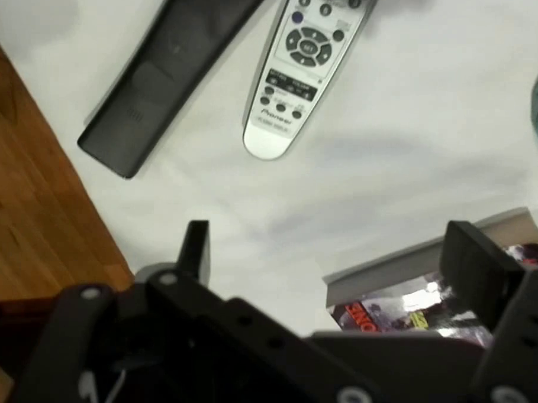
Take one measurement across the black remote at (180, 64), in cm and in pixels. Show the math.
Physical span ≈ 4.6 cm
Edge pixels: (145, 38), (200, 79)
Span in the image = sqrt((200 - 145)^2 + (79 - 38)^2) = 69 px
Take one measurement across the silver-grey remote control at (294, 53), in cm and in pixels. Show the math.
Physical span ≈ 4.7 cm
Edge pixels: (271, 42), (334, 73)
Span in the image = sqrt((334 - 271)^2 + (73 - 42)^2) = 70 px
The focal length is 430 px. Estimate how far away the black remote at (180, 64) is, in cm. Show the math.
Depth = focal length * physical span / span in the image = 430 * 4.6 / 69 = 28.7 cm
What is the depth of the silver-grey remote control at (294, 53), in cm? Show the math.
Depth = focal length * physical span / span in the image = 430 * 4.7 / 70 = 28.9 cm
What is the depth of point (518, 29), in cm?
26.4
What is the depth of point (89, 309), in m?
0.101
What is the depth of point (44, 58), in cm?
34.3
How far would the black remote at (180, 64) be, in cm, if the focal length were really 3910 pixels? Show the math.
Depth = focal length * physical span / span in the image = 3910 * 4.6 / 69 = 260.7 cm
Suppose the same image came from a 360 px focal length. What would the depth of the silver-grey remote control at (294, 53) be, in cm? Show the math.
Depth = focal length * physical span / span in the image = 360 * 4.7 / 70 = 24.2 cm
